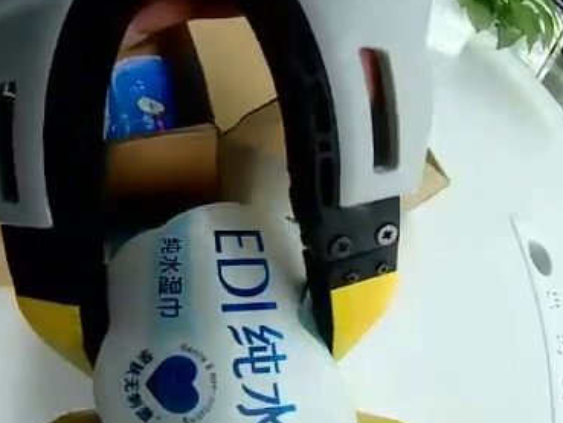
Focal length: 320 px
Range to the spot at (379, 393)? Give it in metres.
0.152 m.
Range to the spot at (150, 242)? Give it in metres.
0.093 m.
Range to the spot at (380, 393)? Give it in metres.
0.152 m.
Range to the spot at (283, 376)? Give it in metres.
0.074 m.
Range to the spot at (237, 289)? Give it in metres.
0.087 m.
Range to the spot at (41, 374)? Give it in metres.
0.120 m.
